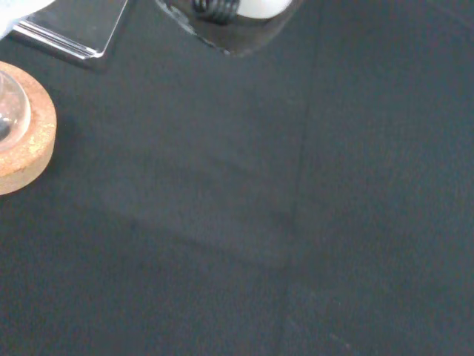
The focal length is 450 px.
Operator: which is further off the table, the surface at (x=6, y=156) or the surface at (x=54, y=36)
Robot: the surface at (x=6, y=156)
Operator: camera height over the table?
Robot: 29.1 centimeters
